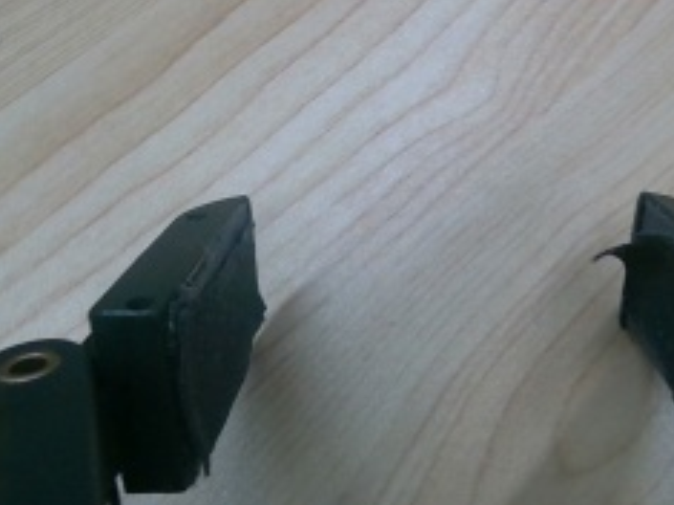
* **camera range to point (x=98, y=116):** 14 cm
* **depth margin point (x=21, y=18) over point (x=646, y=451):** 6 cm
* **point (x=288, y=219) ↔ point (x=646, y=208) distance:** 6 cm
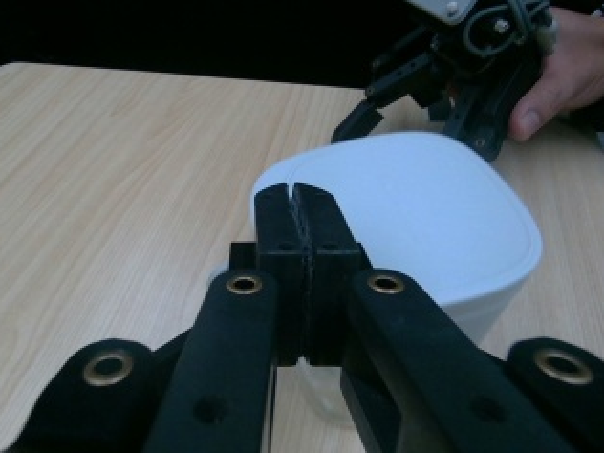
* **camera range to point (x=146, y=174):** 32 cm
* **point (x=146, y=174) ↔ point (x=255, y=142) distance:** 9 cm
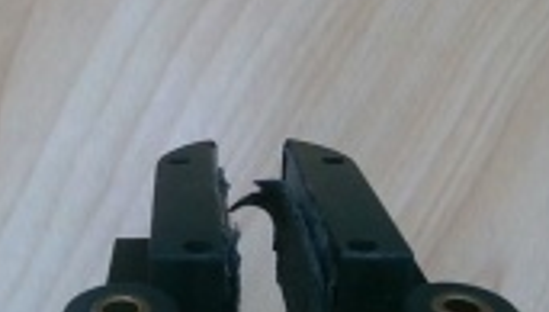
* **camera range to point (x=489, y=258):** 15 cm
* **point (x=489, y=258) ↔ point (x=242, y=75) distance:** 7 cm
